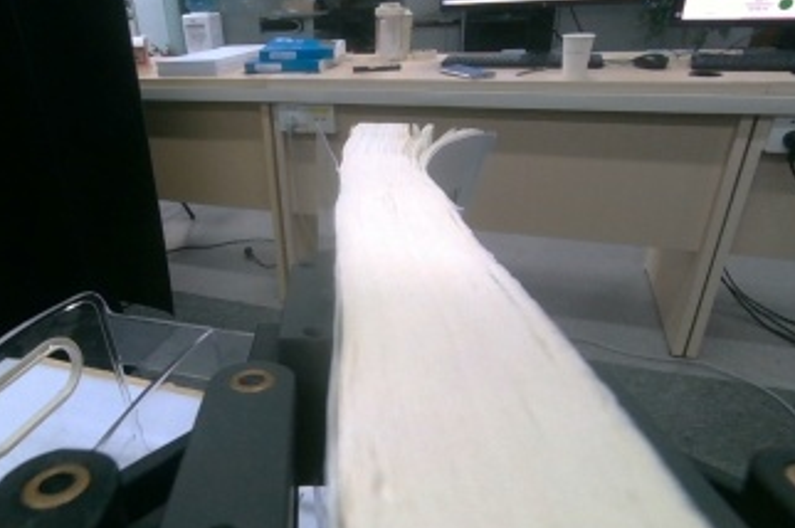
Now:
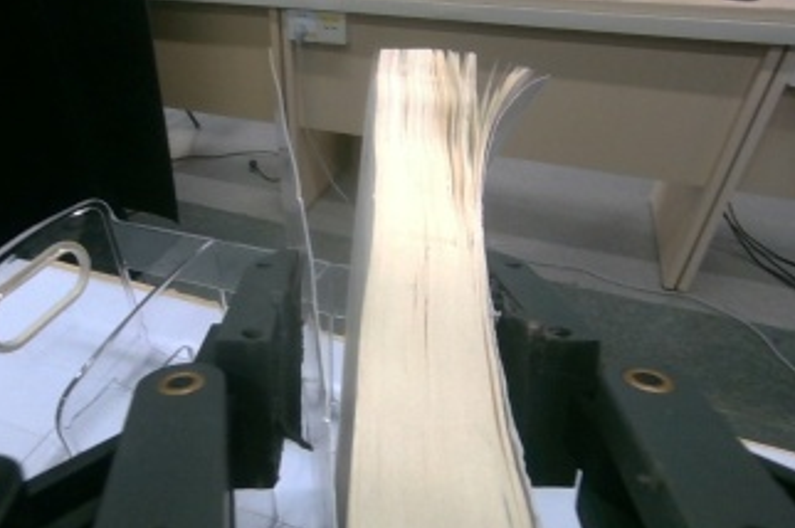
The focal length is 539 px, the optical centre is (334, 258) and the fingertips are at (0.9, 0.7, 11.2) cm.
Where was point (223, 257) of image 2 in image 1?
[222, 347]
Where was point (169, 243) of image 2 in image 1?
[165, 334]
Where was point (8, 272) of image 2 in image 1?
out of view
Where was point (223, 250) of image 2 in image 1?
[222, 339]
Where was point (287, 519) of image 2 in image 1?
out of view
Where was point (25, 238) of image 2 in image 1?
[13, 336]
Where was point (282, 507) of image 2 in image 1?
out of view
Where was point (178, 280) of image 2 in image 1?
[176, 372]
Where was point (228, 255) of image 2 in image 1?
[227, 344]
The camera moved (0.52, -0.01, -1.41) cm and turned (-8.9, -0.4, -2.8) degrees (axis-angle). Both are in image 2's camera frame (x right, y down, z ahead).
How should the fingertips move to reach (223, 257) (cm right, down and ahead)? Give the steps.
In image 1: (222, 347)
Lens distortion: small
Corrected for the turn = (222, 347) rotated by (8.9, 0.4, 2.8) degrees = (225, 257)
Disparity in x = 225 - 223 = 2 px, too small to triangulate
Depth by eye ≈ 33.8 cm
Right of the camera = (x - centre x) * depth / focal length = (223 - 334) * 33.8 / 539 = -7.0 cm
Down from the camera = (y - centre y) * depth / focal length = (257 - 258) * 33.8 / 539 = -0.1 cm
Offset = (right, down, depth) - fingertips = (-7.0, -0.1, 33.8) - (0.9, 0.7, 11.2) = (-7.9, -0.8, 22.6) cm
Between the fingers? no
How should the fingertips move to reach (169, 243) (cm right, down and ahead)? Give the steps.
In image 1: (165, 334)
Lens distortion: small
Corrected for the turn = (165, 334) rotated by (8.9, 0.4, 2.8) degrees = (169, 242)
Disparity in y = 242 - 243 = -1 px, too small to triangulate
Depth by eye ≈ 34.9 cm
Right of the camera = (x - centre x) * depth / focal length = (169 - 334) * 34.9 / 539 = -10.7 cm
Down from the camera = (y - centre y) * depth / focal length = (243 - 258) * 34.9 / 539 = -1.0 cm
Offset = (right, down, depth) - fingertips = (-10.7, -1.0, 34.9) - (0.9, 0.7, 11.2) = (-11.6, -1.7, 23.7) cm
Between the fingers? no
